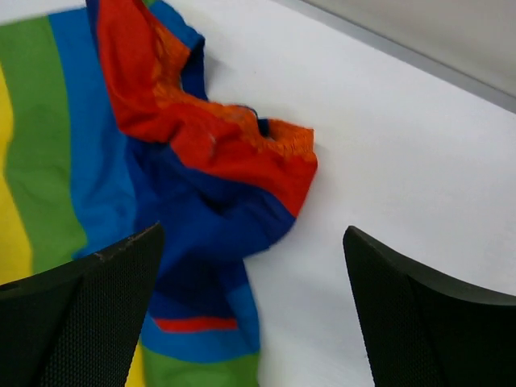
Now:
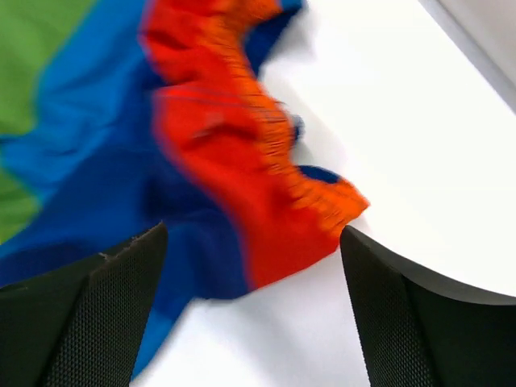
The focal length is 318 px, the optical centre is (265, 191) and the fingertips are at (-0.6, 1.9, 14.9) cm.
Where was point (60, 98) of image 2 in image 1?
[91, 203]
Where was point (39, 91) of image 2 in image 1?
[74, 209]
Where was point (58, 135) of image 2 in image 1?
[105, 228]
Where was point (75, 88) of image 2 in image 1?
[97, 190]
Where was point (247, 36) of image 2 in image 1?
[181, 83]
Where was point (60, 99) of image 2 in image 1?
[91, 204]
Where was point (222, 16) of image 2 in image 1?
[159, 81]
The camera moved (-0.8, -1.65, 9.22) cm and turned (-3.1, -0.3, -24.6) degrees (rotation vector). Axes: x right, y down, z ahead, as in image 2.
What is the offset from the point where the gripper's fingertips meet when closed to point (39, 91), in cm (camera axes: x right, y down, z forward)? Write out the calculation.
Same point in image 1: (74, 209)
Lens distortion: small
Without the rotation = (74, 209) rotated by (3.1, 0.3, 24.6) degrees = (89, 111)
Shift in x = 89 − 39 = 50 px
Pixels from centre = 89 − 265 = -176 px
Depth = (focal length × move right − pixels from centre × move ahead) / shift = (318 × (-0.8) − (-176) × 9.22) / 50 = (-254.4 − (-1622.72)) / 50 = 1368.32 / 50 = 27.4 cm
Right of the camera ≈ -19.8 cm
Down from the camera ≈ -8.7 cm
Offset = (right, down, depth) − fingertips = (-19.8, -8.7, 27.4) − (-0.6, 1.9, 14.9) = (-19.2, -10.6, 12.5) cm
Would closing now pinch that exact spot? no
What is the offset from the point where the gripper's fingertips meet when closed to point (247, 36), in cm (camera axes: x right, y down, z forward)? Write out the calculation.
Same point in image 1: (181, 83)
Lens distortion: small
Without the rotation = (181, 83) rotated by (3.1, 0.3, 24.6) degrees = (238, 38)
Shift in x = 238 − 247 = -9 px, too small to triangulate
Depth ≈ 28.8 cm
Right of the camera = (x − centre x) × depth / focal length = (247 − 265) × 28.8 / 318 = -1.6 cm
Down from the camera = (y − centre y) × depth / focal length = (36 − 191) × 28.8 / 318 = -14.0 cm
Offset = (right, down, depth) − fingertips = (-1.6, -14.0, 28.8) − (-0.6, 1.9, 14.9) = (-1.0, -15.9, 13.9) cm
Would closing now pinch that exact spot? no
